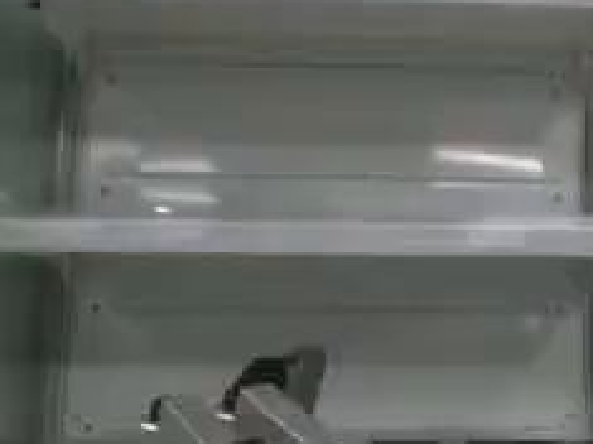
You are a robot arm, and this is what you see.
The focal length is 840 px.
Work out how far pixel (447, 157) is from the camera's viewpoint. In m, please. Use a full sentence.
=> The distance from the camera to pixel (447, 157) is 1.47 meters.
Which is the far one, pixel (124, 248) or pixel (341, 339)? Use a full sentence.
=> Of pixel (124, 248) and pixel (341, 339), the more distant from the viewpoint is pixel (341, 339).
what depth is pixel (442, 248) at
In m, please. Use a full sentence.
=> The camera is separated from pixel (442, 248) by 1.08 meters.
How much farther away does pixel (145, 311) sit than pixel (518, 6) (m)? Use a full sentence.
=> With pixel (518, 6) set to zero depth, pixel (145, 311) sits at 0.32 meters.
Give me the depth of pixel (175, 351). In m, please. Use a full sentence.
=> Measured from the camera, pixel (175, 351) is 1.46 meters away.
